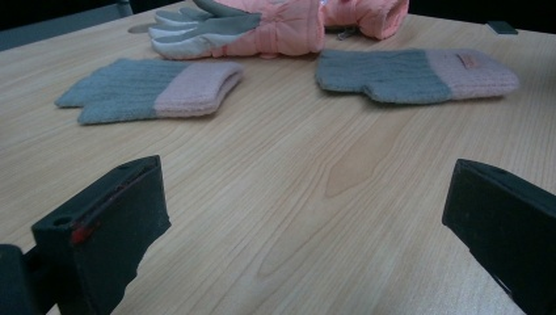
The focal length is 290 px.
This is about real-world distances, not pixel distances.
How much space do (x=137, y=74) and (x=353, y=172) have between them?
230 mm

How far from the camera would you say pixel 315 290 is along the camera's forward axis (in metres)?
0.124

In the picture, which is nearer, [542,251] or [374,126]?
[542,251]

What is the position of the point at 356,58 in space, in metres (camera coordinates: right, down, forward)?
(0.078, -0.100, 0.286)

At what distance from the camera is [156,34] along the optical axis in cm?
33.0

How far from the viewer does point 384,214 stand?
0.503 feet

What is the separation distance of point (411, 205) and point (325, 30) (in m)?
0.290

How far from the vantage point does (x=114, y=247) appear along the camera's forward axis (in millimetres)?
69

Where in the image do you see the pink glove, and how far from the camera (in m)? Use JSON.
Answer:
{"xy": [276, 25], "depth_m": 0.290}

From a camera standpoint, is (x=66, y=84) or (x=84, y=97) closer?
(x=84, y=97)

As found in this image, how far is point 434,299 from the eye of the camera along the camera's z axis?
119 mm

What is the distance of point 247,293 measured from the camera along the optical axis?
124 millimetres

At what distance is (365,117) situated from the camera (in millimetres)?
223

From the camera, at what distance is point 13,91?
0.285m

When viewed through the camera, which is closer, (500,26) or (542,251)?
(542,251)

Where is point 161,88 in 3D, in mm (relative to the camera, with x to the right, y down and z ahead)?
(-102, -61, 248)

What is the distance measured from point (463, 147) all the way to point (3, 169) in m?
0.314

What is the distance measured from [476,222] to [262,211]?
103 mm
